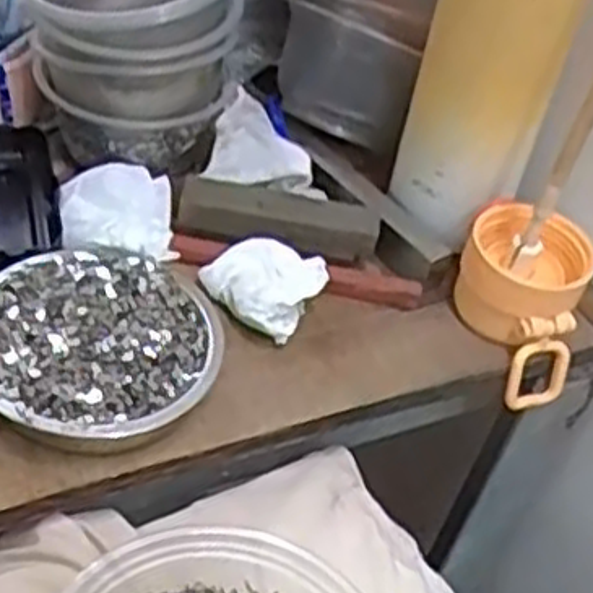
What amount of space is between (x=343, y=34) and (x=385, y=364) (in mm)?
192

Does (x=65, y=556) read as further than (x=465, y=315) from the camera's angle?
No

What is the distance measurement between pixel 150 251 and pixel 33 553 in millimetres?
163

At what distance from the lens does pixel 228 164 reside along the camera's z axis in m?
0.588

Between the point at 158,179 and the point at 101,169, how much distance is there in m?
0.032

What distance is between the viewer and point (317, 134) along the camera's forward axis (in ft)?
2.165

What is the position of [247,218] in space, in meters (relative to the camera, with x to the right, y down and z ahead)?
(-0.027, -0.041, 0.565)

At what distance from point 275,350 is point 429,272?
0.102 meters

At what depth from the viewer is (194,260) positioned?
57.0 cm

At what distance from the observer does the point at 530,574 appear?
2.343 ft

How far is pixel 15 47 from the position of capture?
57.3 centimetres

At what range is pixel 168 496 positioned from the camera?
0.502 metres

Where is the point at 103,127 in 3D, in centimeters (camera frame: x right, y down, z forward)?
(-10.5, -9.1, 56.9)

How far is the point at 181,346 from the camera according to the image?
0.497 m

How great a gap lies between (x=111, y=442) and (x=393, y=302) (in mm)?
187

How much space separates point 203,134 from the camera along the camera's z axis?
593mm

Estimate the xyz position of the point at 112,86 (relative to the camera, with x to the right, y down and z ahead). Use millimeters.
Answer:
(-98, -110, 557)

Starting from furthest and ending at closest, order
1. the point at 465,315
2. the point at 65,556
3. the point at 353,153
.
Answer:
the point at 353,153 → the point at 465,315 → the point at 65,556

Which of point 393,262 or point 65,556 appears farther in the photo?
point 393,262

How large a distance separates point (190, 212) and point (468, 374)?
172mm

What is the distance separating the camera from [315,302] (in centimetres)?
55.8

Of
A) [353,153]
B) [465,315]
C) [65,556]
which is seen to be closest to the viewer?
[65,556]
